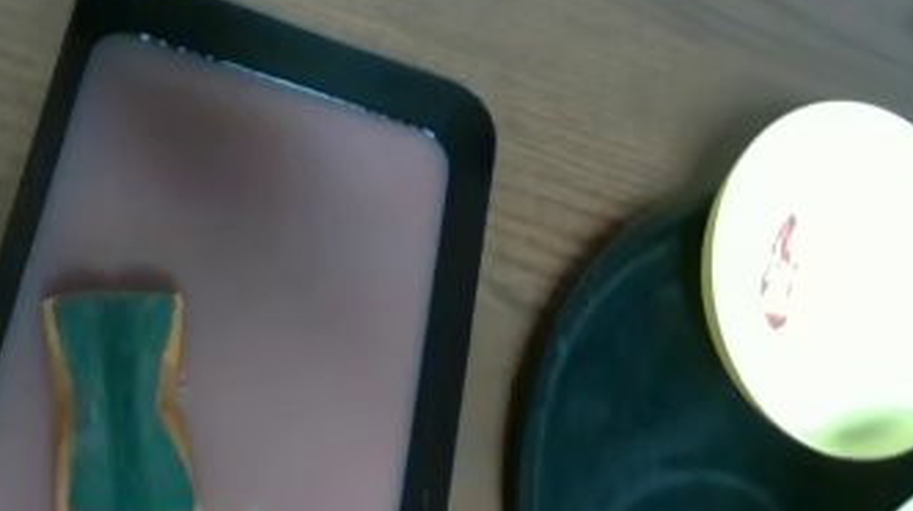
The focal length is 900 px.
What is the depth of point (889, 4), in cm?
56.4
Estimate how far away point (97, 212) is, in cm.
36.7
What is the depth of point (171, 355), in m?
0.35
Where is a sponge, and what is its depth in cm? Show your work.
Position in the image: (122, 413)
Edges: (58, 417), (176, 407)
Span in pixels = √((176 - 58)² + (417 - 407)²) = 118 px
Physical span ≈ 4.4 cm
Depth = focal length · physical span / span in pixels = 900 · 4.4 / 118 = 33.6 cm
